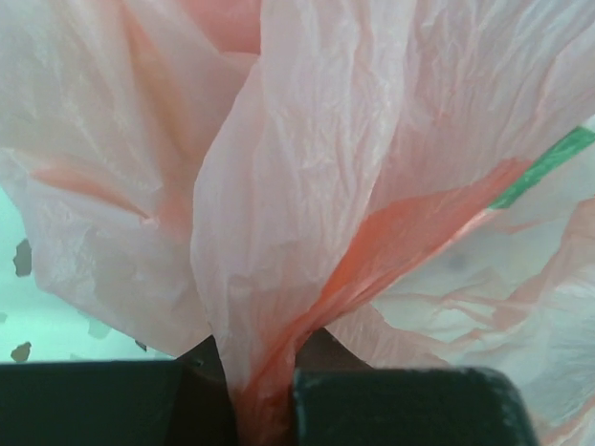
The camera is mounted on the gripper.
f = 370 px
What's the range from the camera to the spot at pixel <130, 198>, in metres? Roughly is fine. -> About 0.16m
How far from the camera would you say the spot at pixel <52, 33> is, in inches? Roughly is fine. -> About 5in
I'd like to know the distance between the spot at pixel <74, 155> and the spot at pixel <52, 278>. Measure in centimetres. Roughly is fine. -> About 6cm
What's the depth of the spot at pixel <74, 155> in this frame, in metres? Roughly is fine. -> About 0.15m
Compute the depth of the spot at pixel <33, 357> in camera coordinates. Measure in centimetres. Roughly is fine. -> About 18cm
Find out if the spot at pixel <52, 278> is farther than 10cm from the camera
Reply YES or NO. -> YES
